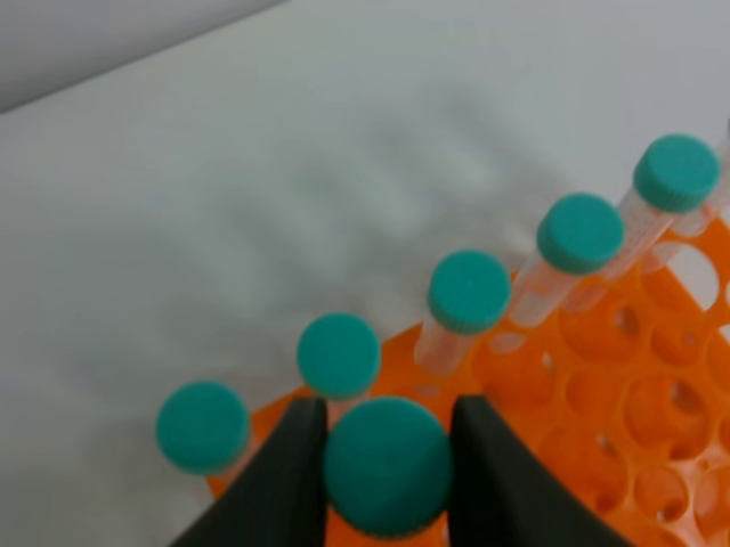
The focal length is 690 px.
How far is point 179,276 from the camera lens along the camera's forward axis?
0.917ft

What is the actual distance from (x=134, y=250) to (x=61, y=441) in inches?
3.09

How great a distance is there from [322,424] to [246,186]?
203 mm

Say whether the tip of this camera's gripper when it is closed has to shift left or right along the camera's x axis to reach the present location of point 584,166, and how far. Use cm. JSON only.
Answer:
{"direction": "right", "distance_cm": 9.1}

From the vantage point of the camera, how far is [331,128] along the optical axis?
31.2 centimetres

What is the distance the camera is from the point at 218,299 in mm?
276

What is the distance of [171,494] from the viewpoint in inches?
9.69

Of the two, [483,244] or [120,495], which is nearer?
[120,495]

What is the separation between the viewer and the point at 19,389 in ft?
0.851

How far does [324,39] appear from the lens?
1.090ft

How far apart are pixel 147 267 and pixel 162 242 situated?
0.012 meters

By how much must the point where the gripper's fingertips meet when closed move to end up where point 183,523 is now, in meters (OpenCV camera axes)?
(-0.069, 0.056, 0.119)

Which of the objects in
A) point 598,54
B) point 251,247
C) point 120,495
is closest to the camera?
point 120,495

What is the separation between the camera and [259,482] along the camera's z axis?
0.092 m

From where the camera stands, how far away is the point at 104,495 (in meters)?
0.245

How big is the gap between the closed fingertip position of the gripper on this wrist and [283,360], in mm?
147

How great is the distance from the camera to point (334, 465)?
0.109m

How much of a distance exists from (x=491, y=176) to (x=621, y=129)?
66 mm

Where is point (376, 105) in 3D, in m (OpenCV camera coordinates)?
(0.002, -0.079, 0.318)

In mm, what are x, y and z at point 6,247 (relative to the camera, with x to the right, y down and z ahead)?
(-147, -12, 282)

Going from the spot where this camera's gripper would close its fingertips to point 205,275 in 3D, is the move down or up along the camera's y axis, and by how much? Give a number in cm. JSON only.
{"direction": "up", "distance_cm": 3.1}

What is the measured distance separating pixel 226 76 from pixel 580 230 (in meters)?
0.197

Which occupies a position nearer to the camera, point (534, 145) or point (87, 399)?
point (87, 399)

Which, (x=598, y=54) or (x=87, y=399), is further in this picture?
(x=598, y=54)

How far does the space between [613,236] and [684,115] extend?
167 millimetres

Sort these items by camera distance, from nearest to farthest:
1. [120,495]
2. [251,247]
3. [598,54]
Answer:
1. [120,495]
2. [251,247]
3. [598,54]

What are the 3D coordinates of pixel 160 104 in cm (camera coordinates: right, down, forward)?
(-9.5, -7.8, 31.3)
